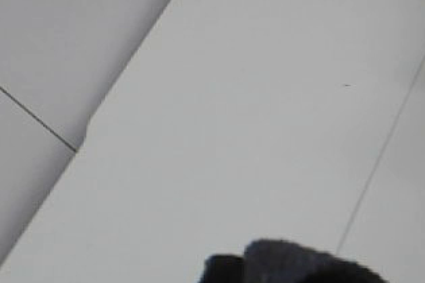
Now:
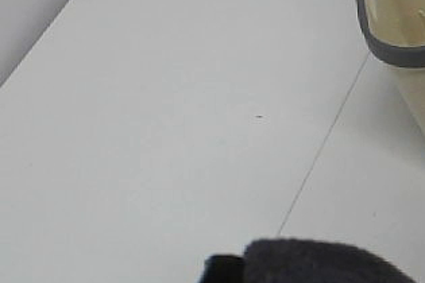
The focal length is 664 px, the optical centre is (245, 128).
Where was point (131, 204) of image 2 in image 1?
[241, 162]
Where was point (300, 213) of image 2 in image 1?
[388, 157]
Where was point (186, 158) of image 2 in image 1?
[285, 123]
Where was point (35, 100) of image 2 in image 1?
[147, 88]
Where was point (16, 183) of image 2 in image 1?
[139, 155]
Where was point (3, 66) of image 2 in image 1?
[115, 63]
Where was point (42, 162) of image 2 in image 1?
[159, 137]
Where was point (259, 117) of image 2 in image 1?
[346, 86]
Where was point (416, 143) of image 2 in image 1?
out of view
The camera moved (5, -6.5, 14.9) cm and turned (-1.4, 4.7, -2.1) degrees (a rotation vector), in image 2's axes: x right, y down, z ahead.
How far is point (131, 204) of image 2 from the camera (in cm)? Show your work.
Match in image 1: (241, 162)
Lens distortion: small
Without the rotation = (241, 162) rotated by (1.4, -4.7, 2.1) degrees = (185, 145)
Parallax in y = 145 - 204 = -59 px
Pixels from centre = 145 - 128 = 17 px
Depth = (focal length * move down - pixels from centre * move ahead) / parallax = (664 * (-6.5) - 17 * 14.9) / (-59) = (-4316 - 253.3) / (-59) = -4569.3 / (-59) = 77.4 cm
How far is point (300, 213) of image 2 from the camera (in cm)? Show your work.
Match in image 1: (388, 157)
Lens distortion: small
Without the rotation = (388, 157) rotated by (1.4, -4.7, 2.1) degrees = (331, 145)
Parallax in y = 145 - 213 = -68 px
Pixels from centre = 145 - 128 = 17 px
Depth = (focal length * move down - pixels from centre * move ahead) / parallax = (664 * (-6.5) - 17 * 14.9) / (-68) = (-4316 - 253.3) / (-68) = -4569.3 / (-68) = 67.2 cm
